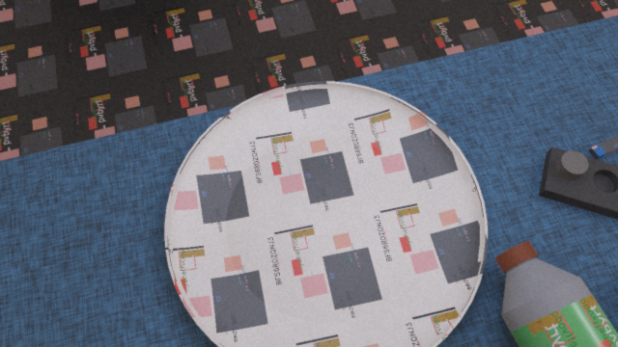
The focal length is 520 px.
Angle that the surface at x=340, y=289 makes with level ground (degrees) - 0°
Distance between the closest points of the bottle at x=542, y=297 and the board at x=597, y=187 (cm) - 7 cm
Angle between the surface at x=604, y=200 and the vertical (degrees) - 90°
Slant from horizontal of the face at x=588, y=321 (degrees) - 11°
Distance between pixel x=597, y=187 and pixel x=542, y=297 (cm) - 16 cm
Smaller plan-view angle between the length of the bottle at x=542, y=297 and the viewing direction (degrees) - 22°
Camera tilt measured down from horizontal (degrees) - 65°
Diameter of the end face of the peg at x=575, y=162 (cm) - 2 cm
